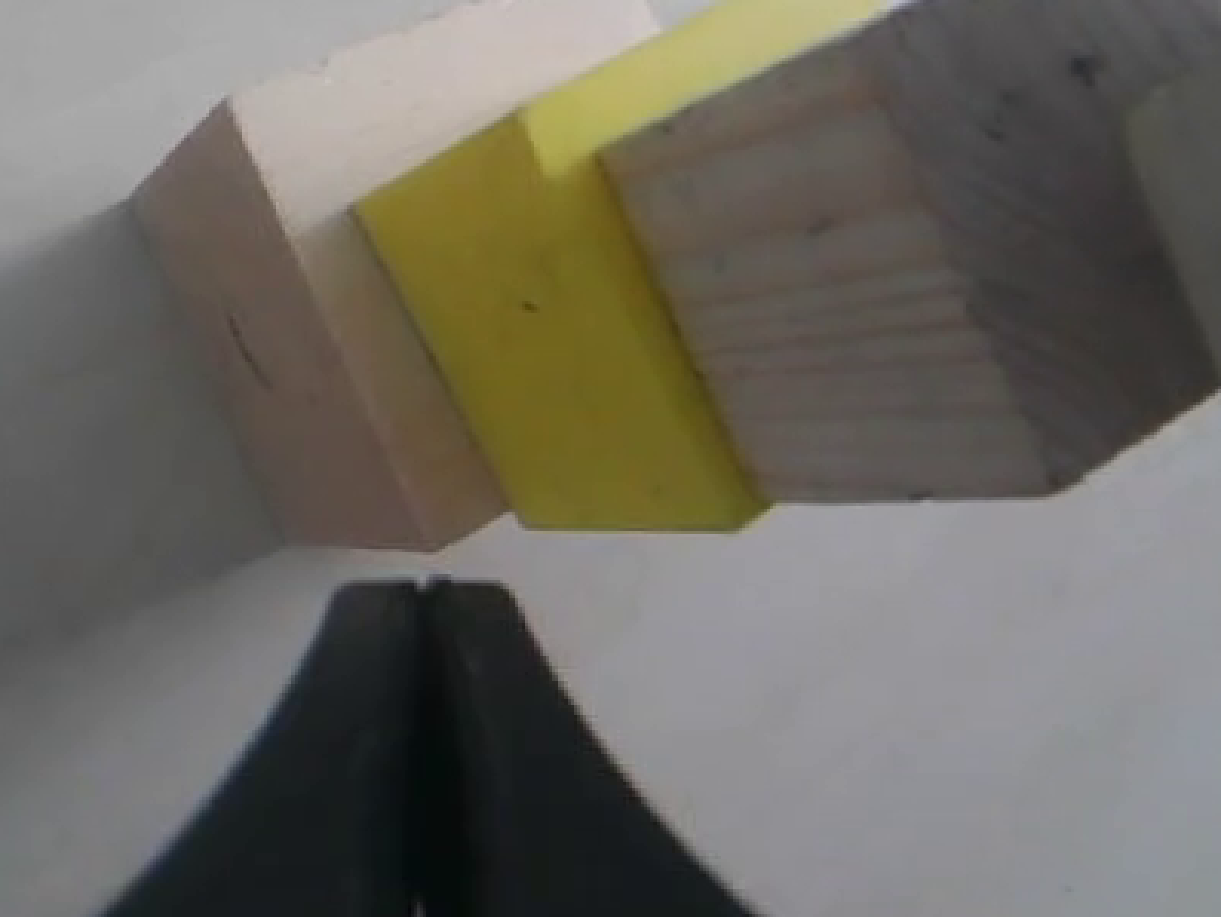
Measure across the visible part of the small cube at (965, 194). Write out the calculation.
Physical span ≈ 4.7 cm
Opposite edges: (884, 18), (1094, 469)
Apparent span = √((1094 - 884)² + (469 - 18)²) = 497 px
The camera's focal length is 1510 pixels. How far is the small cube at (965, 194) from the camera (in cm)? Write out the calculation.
Depth = focal length × physical span / apparent span = 1510 × 4.7 / 497 = 14.3 cm
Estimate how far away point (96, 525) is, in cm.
29.6
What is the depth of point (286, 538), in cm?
30.8
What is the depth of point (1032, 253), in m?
0.142
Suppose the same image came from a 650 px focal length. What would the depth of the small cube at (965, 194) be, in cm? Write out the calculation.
Depth = focal length × physical span / apparent span = 650 × 4.7 / 497 = 6.1 cm
